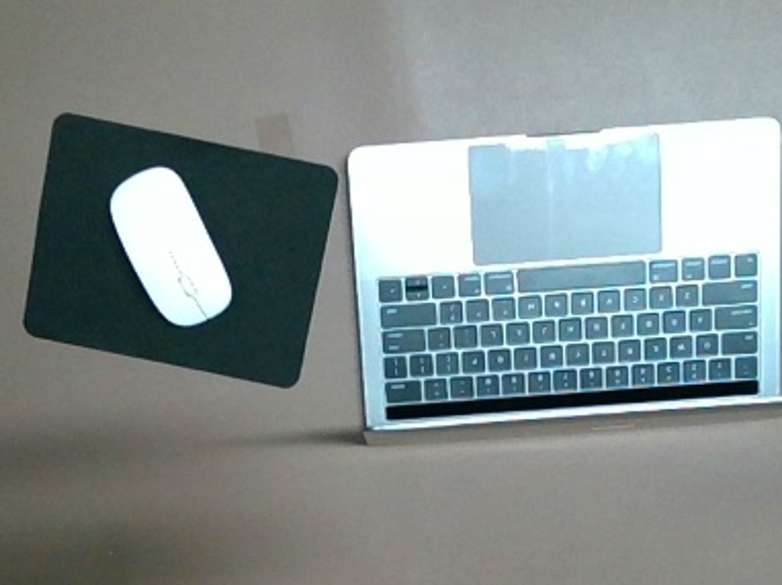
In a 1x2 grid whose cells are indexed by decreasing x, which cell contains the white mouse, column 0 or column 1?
column 1
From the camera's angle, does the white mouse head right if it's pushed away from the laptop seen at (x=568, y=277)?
no
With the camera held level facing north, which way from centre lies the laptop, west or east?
east
